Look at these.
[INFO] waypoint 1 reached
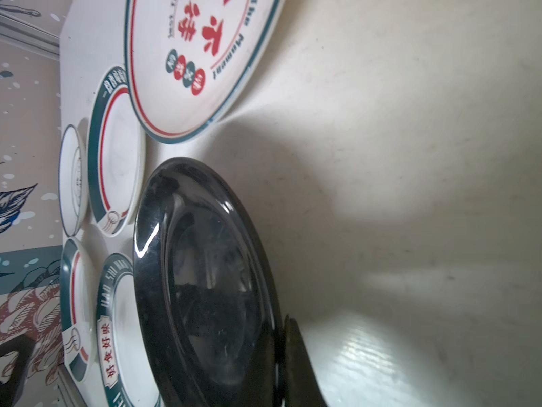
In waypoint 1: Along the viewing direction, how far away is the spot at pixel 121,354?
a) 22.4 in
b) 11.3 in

b

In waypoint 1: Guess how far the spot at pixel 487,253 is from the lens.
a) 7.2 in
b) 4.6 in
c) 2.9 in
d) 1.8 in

c

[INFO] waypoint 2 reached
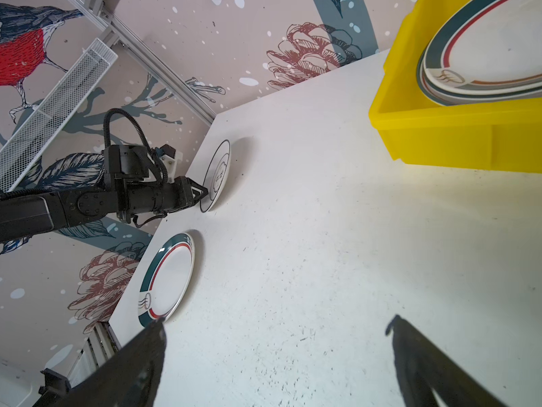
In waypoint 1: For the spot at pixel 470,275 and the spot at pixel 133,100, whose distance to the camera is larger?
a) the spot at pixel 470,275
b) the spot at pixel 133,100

b

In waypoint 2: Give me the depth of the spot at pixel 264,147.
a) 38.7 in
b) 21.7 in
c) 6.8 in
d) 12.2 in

b

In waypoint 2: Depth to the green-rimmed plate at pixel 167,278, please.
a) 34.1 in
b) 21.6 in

b

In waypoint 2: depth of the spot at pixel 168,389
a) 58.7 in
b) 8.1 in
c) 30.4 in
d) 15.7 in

d

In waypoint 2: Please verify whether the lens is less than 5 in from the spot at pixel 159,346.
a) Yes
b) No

a

